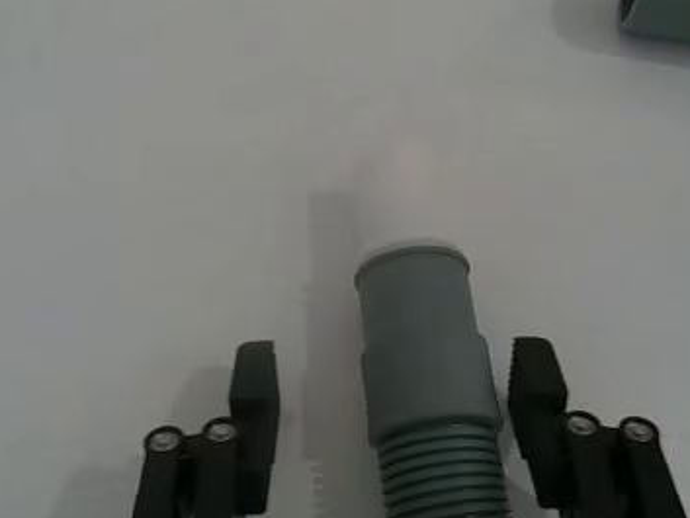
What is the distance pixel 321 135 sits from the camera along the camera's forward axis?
23.1cm

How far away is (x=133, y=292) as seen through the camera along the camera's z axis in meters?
0.20

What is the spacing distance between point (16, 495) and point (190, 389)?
4.6 cm

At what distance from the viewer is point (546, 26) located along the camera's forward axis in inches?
9.97

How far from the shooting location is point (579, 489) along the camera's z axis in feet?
0.44

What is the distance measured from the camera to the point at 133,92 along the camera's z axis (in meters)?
0.24

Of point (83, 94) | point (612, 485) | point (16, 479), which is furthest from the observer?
point (83, 94)

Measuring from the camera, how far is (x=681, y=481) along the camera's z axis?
0.18 m

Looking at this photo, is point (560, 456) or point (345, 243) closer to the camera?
point (560, 456)

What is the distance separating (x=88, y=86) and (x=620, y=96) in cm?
16.4

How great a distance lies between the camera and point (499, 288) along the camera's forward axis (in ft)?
0.67

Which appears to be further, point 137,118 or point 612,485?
point 137,118

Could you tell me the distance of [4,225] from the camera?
0.21 metres

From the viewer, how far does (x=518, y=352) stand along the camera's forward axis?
0.539 feet

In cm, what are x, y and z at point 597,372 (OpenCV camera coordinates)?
(6.4, 2.9, 19.2)

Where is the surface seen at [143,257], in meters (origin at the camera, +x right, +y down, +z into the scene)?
(-0.054, 0.000, 0.210)

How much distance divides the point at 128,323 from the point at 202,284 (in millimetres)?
22

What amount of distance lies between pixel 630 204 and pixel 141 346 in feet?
0.46

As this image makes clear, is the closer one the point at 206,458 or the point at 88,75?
the point at 206,458

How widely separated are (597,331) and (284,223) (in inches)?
3.51

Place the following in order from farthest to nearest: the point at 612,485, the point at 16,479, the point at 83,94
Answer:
the point at 83,94 > the point at 16,479 > the point at 612,485

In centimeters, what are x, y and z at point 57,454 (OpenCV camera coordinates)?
(-6.8, 4.6, 18.3)

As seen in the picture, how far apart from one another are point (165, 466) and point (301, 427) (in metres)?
0.05
